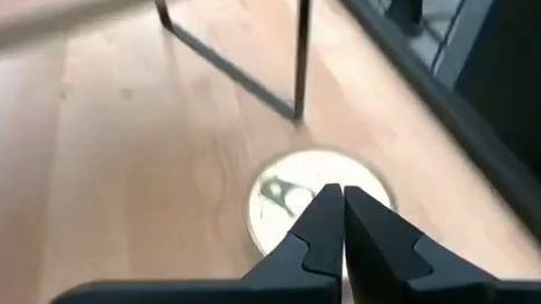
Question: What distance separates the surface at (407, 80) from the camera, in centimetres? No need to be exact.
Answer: 34 cm

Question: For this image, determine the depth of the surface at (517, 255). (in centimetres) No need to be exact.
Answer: 23 cm

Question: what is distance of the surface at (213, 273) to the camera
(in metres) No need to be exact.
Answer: 0.23 m

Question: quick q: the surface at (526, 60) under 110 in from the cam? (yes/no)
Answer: yes

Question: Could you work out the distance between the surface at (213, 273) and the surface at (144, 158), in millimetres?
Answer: 106 mm

